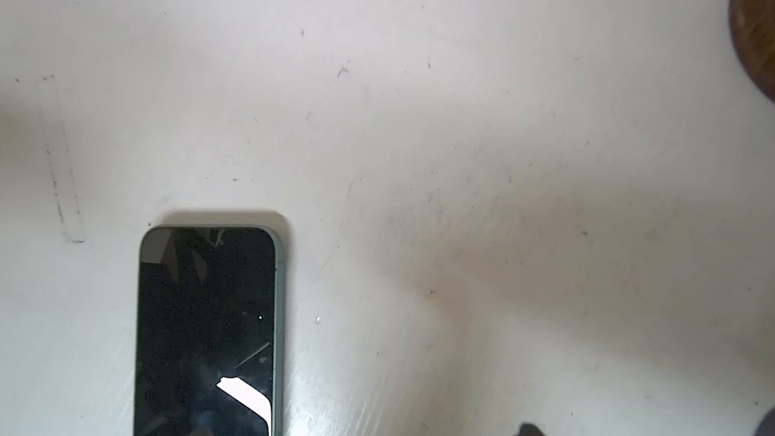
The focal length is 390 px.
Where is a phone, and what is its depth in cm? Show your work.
Pixel: (211, 271)
Edge pixels: (136, 358), (282, 359)
Span in the image = sqrt((282 - 136)^2 + (359 - 358)^2) = 146 px
Actual span ≈ 7.3 cm
Distance = focal length * actual span / span in the image = 390 * 7.3 / 146 = 19.5 cm
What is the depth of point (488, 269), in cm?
17.2
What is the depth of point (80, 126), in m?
0.207
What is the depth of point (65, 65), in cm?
21.2
